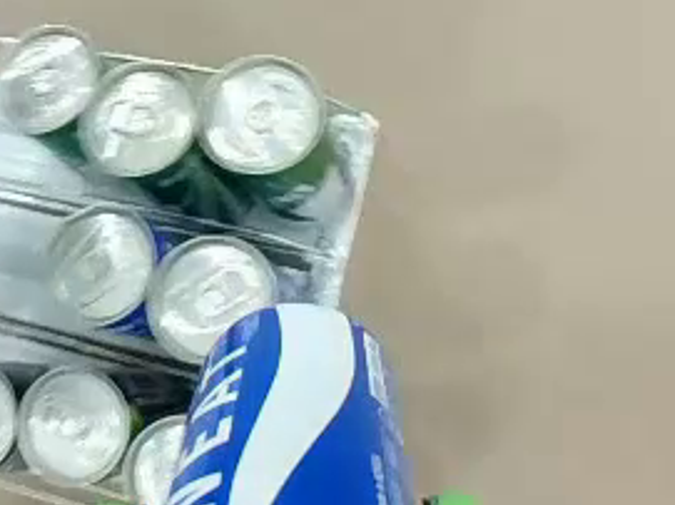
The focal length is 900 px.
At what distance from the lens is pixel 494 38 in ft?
1.671

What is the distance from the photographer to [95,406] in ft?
1.216

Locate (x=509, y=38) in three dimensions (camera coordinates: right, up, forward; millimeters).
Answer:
(101, 125, 508)

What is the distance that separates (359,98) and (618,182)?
0.155 meters

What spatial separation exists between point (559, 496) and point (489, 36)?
263 millimetres

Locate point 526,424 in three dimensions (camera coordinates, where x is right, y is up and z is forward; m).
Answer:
(0.103, -0.092, 0.472)

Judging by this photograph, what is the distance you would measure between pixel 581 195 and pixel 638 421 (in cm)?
12.9

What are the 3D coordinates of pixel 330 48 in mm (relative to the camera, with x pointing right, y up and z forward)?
(-4, 120, 519)

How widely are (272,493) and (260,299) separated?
0.223 metres

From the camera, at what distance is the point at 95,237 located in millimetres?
367

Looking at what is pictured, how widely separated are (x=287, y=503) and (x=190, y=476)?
24 millimetres

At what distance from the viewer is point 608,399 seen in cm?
46.9

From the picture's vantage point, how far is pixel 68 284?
365mm

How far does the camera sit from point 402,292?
0.491 metres

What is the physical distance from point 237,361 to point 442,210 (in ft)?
1.069

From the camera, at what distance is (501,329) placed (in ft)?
1.580

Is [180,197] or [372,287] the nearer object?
[180,197]

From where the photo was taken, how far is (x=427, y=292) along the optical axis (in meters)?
0.490

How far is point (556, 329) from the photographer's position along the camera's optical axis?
1.569ft
